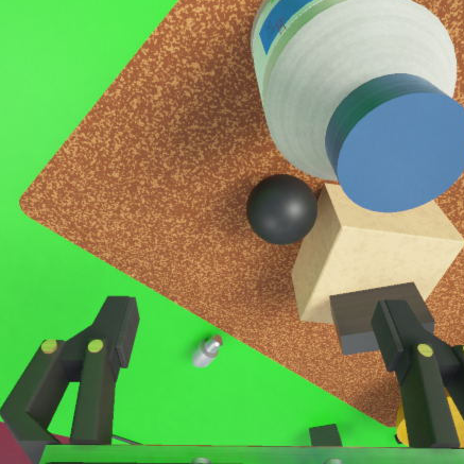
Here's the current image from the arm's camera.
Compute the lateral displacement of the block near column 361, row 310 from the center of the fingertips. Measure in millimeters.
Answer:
61 mm to the right
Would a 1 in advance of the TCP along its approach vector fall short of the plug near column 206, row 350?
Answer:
yes
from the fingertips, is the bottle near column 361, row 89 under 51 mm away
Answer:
no
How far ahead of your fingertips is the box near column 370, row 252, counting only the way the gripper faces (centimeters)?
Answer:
5.4 cm
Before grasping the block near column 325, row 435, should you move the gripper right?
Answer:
yes
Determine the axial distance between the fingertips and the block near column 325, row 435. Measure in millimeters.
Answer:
86 mm
